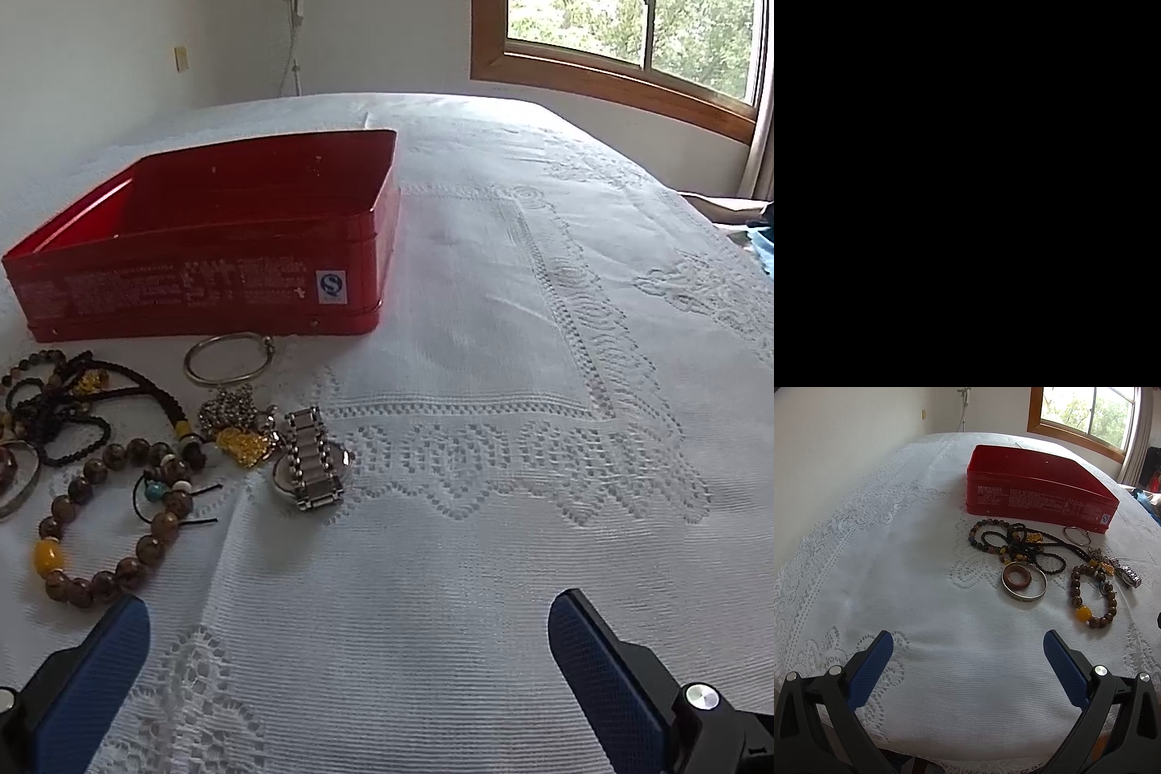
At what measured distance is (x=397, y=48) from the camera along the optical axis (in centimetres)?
163.9

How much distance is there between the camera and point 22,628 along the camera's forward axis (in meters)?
0.132

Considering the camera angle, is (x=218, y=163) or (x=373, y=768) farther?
(x=218, y=163)

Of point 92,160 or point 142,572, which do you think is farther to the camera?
point 92,160

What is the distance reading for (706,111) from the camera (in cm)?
172.0

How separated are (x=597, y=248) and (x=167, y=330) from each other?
0.327 m

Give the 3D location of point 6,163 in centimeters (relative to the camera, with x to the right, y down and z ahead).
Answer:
(-63.2, -41.9, 59.8)

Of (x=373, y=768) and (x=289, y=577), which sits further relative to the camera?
(x=289, y=577)

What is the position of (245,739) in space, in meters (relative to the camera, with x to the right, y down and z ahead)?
(-0.041, 0.102, 0.113)

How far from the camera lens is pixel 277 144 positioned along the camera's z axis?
1.341ft

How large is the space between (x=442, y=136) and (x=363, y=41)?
1.366 meters

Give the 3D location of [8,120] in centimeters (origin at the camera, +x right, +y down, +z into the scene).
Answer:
(-63.2, -50.2, 57.6)

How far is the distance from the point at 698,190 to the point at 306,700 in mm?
2626

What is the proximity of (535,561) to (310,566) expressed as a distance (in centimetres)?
8.0

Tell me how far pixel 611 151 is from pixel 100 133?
40.91 inches

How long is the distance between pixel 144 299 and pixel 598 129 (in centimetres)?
220.2

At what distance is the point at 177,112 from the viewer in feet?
3.852

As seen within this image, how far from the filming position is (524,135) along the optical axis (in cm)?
72.0

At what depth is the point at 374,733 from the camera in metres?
0.116

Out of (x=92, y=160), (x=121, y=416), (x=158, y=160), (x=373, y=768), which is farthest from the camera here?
(x=92, y=160)

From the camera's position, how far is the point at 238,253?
240 millimetres

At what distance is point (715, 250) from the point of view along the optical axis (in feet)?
1.334

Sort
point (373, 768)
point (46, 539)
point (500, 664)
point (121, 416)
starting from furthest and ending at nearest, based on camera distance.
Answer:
point (121, 416), point (46, 539), point (500, 664), point (373, 768)
